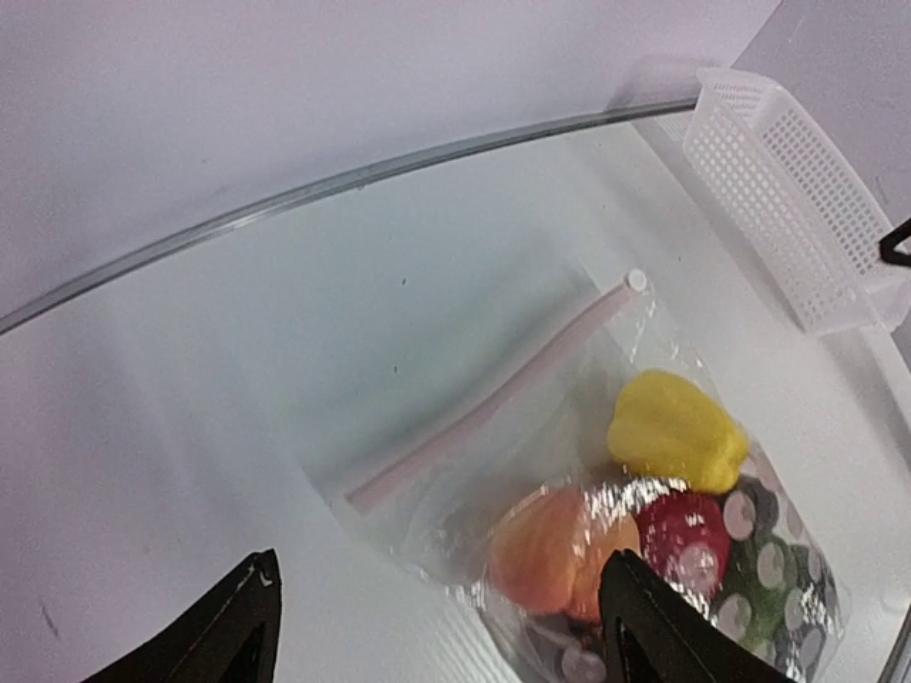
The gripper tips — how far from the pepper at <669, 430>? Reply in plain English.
From the end effector fingertips to the pepper at <669, 430> it is 21.9 centimetres.
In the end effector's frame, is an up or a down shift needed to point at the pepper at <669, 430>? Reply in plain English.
In gripper coordinates, pointing straight at the pepper at <669, 430> requires the gripper to move down.
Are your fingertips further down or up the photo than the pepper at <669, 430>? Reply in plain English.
The fingertips are further down in the photo.
